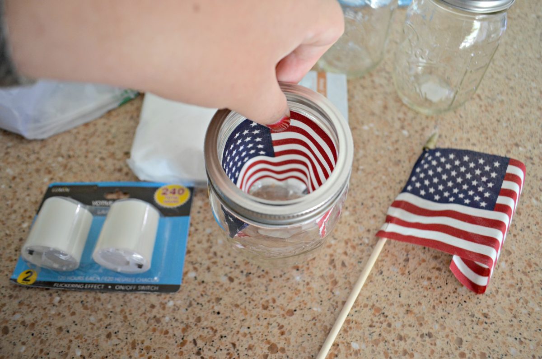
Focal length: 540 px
(1) checking depth order, the flag on wooden stick located at x=459, y=208 or the jar rim located at x=292, y=205 nearer the camera?
Solution: jar rim
(2) depth of the led tea light package located at x=107, y=237 relative to the surface at x=113, y=56, how much more
(Unit: inches)
Solution: 4.7
(3) What's the distance from my viewpoint to the surface at x=469, y=262, in inches?
Solution: 13.8
(4) What depth does the camera see the surface at x=467, y=129 at, in inches?
Solution: 16.8
(5) From this vantage point, how far off is the surface at x=456, y=133, in inches?
Solution: 16.7
